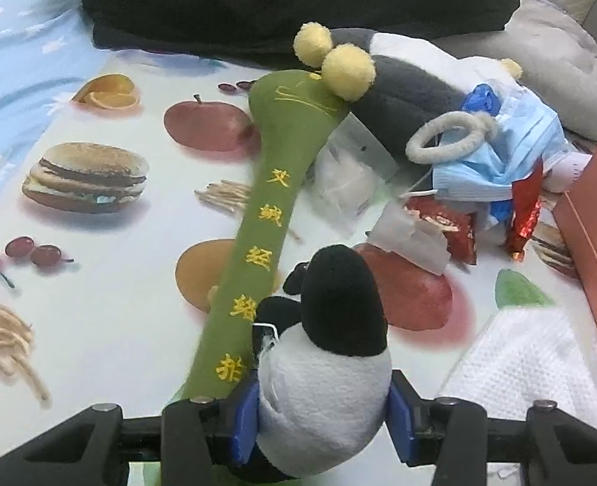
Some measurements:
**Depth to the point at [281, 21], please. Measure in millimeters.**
491 mm.

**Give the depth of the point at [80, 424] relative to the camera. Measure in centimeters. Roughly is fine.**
8 cm.

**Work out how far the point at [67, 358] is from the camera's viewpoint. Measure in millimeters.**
205 mm.

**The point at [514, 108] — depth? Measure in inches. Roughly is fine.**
15 in.

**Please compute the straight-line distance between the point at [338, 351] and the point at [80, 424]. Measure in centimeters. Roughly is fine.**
8 cm.

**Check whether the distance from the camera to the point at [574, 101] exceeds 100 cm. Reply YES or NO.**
NO.

